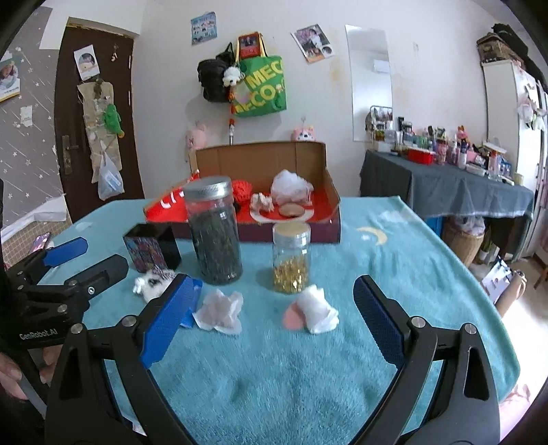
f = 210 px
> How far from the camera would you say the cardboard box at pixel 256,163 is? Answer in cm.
Roughly 55 cm from the viewpoint.
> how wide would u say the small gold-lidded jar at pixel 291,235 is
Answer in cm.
4 cm
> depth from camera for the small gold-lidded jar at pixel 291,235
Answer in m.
Around 0.21 m.
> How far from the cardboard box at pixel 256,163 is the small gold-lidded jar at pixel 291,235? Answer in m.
Looks like 0.38 m.
